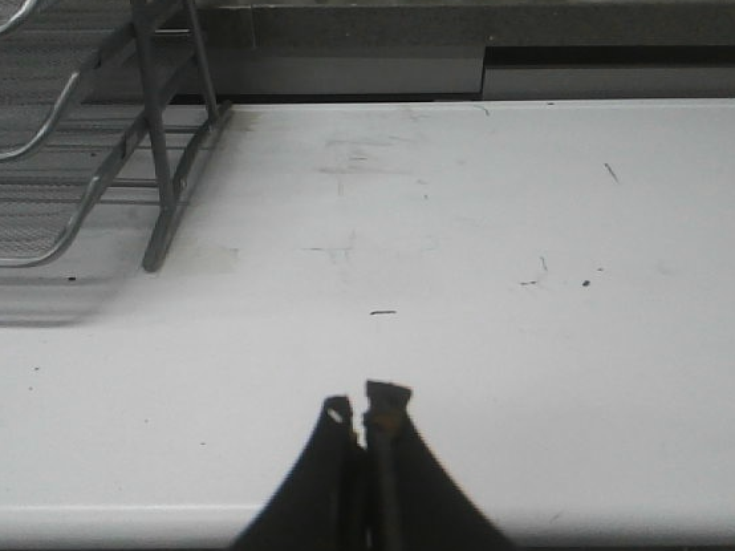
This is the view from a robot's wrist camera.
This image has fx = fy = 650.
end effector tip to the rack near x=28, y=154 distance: 28.9 centimetres
